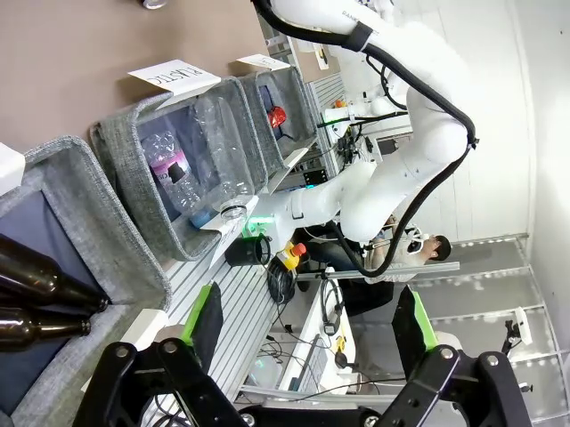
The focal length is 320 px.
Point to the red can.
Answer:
(276, 115)

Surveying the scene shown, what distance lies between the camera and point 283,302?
1099mm

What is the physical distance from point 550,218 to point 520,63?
1.572 metres

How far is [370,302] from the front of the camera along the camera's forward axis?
2.674 meters

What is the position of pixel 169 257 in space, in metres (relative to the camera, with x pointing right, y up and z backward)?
(-0.164, -0.056, -0.436)

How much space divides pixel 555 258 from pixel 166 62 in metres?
3.442

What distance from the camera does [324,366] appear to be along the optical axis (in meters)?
1.078

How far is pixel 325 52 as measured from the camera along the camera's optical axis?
2.200 metres

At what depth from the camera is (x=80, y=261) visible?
0.345 m

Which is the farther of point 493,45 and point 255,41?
point 493,45

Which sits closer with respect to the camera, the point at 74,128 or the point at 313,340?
the point at 74,128

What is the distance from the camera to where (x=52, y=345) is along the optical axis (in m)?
0.285

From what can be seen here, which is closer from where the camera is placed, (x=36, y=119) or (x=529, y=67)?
(x=36, y=119)

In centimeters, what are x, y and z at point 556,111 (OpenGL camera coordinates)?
(240.9, 94.9, -202.6)

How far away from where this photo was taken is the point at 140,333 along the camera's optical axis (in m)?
0.307

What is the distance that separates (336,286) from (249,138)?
88.8 centimetres

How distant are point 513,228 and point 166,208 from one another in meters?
3.906

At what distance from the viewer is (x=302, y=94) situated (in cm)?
86.0
